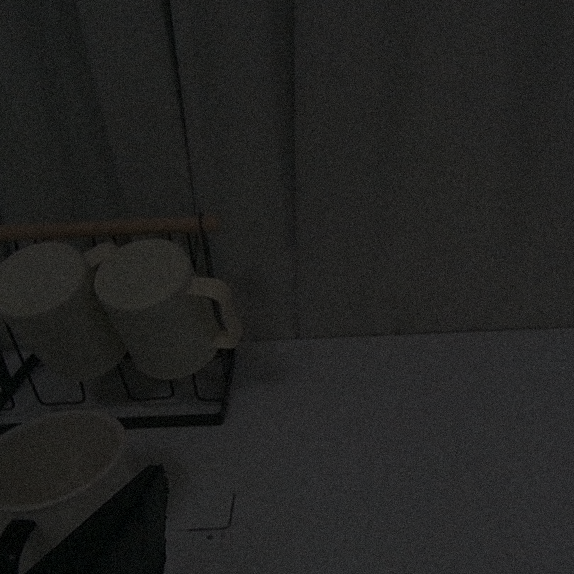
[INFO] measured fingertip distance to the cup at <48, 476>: 387mm
